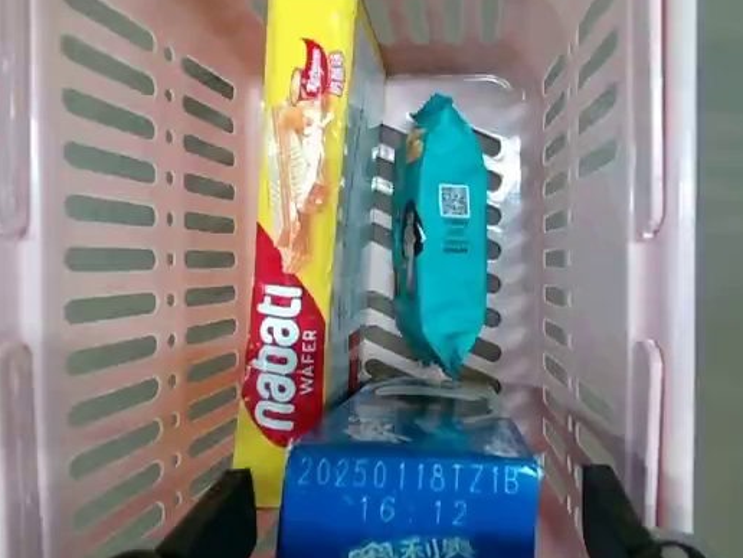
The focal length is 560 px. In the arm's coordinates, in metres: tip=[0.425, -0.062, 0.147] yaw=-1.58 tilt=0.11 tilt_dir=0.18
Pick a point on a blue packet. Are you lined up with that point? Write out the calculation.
Blue packet: pixel (409, 511)
Spot straight below the gripper: (423, 470)
Gap right in the picture ≈ -0.001 m
Gap up in the picture ≈ 0.002 m
Picture right, in the arm's axes = (cos(yaw), sin(yaw)) = (cos(-1.58), sin(-1.58)) = (-0.009, -1.000)
Picture up, in the arm's axes = (-sin(yaw), cos(yaw)) = (1.000, -0.009)
Move = gap right * picture right + gap up * picture up = -0.001 * (-0.009, -1.000) + 0.002 * (1.000, -0.009) = (0.002, 0.001) m
Goal = tip + move = (0.425, -0.062) + (0.002, 0.001) = (0.427, -0.061) m
Distance to move = sqrt(0.002^2 + 0.001^2) = 0.002 m
Lined up (within 0.02 m)? 0.002 < 0.02, so yes
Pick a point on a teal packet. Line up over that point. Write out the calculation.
Teal packet: pixel (441, 172)
Spot straight below the gripper: (423, 470)
Gap right in the picture ≈ 0.001 m
Gap up in the picture ≈ 0.100 m
Picture right, in the arm's axes = (cos(yaw), sin(yaw)) = (cos(-1.58), sin(-1.58)) = (-0.009, -1.000)
Picture up, in the arm's axes = (-sin(yaw), cos(yaw)) = (1.000, -0.009)
Move = gap right * picture right + gap up * picture up = 0.001 * (-0.009, -1.000) + 0.100 * (1.000, -0.009) = (0.100, -0.002) m
Goal = tip + move = (0.425, -0.062) + (0.100, -0.002) = (0.525, -0.064) m
Distance to move = sqrt(0.100^2 + (-0.002)^2) = 0.100 m
Lined up to begin with (within 0.02 m)? 0.100 >= 0.02, so no
